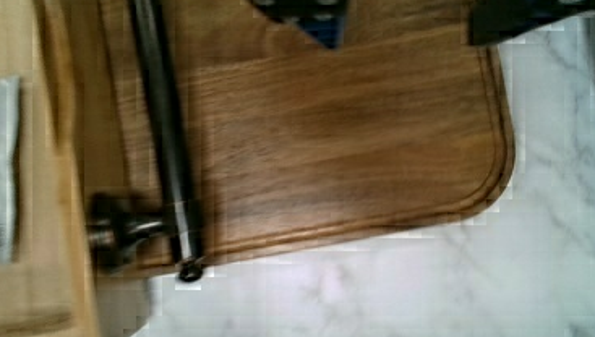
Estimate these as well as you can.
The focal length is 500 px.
est. distance the spot at pixel (208, 328) to the spot at pixel (357, 331) (centimeters): 11.4
est. distance the spot at pixel (269, 28) to the spot at pixel (187, 208) (centimeters): 16.5
more remote of the spot at pixel (560, 73) and the spot at pixel (107, 242): spot at pixel (560, 73)
